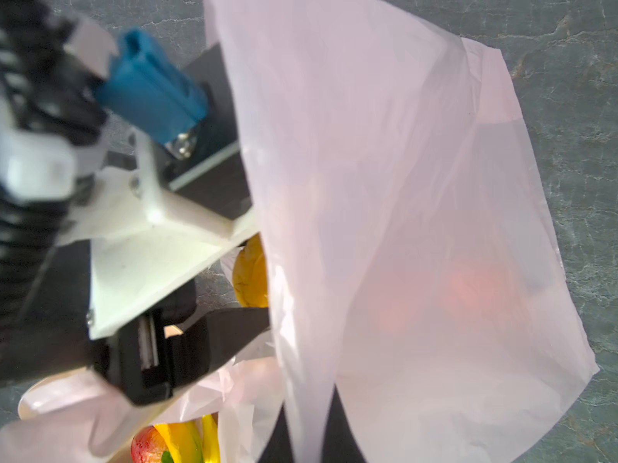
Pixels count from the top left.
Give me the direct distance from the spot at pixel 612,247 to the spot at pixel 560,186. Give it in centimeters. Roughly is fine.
Around 7 centimeters.

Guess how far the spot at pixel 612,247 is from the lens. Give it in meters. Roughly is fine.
It's roughly 0.27 meters from the lens.

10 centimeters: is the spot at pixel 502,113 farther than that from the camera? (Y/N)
Y

